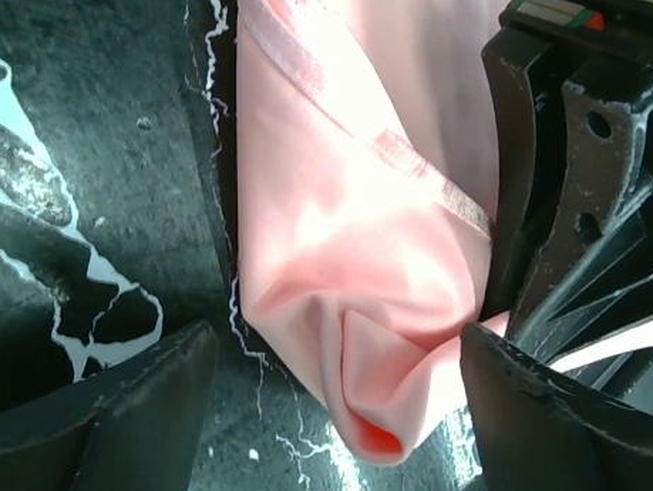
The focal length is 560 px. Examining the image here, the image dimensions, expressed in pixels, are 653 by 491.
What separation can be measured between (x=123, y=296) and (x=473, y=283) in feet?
0.36

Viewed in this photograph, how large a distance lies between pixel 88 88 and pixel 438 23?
0.397ft

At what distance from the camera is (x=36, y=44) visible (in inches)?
4.78

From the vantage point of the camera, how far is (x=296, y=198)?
6.08 inches

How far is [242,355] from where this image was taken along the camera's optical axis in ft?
0.53

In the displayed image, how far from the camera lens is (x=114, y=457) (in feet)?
0.28

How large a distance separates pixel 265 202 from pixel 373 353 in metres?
0.05

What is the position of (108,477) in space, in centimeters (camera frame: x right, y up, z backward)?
(-3.3, -3.5, -8.2)

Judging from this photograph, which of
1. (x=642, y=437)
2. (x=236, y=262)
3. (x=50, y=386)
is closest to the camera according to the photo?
(x=642, y=437)

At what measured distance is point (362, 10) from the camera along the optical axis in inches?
6.82

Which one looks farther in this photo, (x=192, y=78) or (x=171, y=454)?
(x=192, y=78)

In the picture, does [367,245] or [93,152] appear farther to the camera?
[367,245]

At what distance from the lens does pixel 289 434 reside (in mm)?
175

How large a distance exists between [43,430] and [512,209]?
14.8 cm

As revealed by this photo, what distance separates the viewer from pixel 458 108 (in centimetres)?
20.4

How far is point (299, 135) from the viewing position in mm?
151

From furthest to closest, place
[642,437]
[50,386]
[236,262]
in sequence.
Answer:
[236,262], [50,386], [642,437]

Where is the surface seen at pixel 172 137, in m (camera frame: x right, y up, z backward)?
(-0.039, 0.027, -0.143)

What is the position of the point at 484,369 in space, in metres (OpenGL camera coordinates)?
(0.036, -0.028, -0.123)

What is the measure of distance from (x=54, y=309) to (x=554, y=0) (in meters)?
0.15

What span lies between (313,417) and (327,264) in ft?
0.18

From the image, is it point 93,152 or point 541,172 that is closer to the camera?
point 93,152

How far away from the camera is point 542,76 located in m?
0.15
